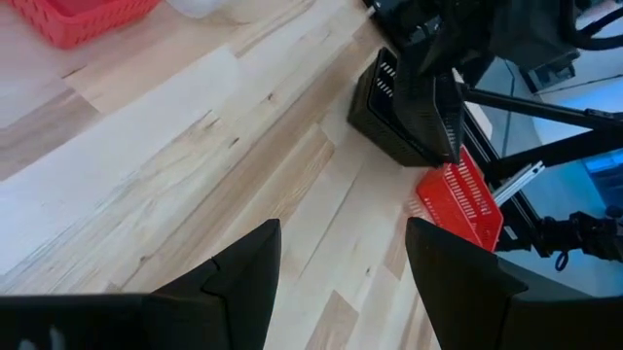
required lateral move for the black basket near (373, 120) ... right
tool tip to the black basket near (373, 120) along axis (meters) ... 0.315
